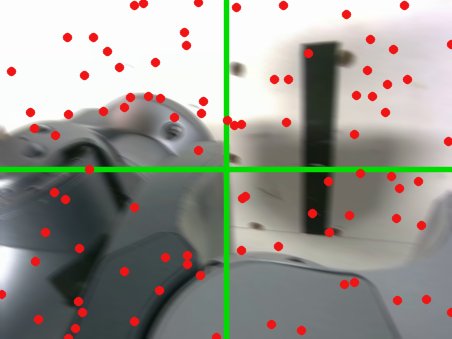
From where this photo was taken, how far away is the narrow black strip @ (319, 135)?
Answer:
185 mm
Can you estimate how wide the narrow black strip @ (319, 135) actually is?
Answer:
20 mm
